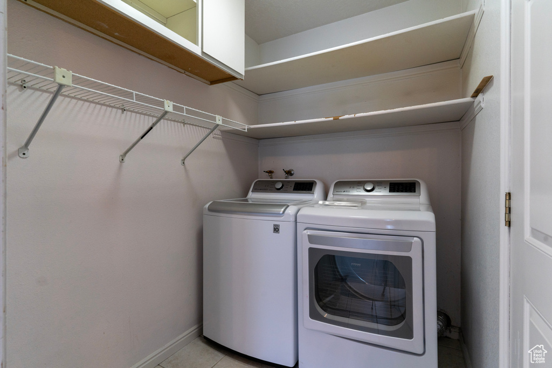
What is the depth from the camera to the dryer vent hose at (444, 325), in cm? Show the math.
Edge pixels: (441, 310), (442, 336)
True size parallel to the image plane ≈ 17.9 cm
Size in pixels = √((442 - 441)² + (336 - 310)²) = 26 px
Focal length ≈ 260 px
Depth = focal length × true size / size in pixels = 260 × 17.9 / 26 = 179.0 cm
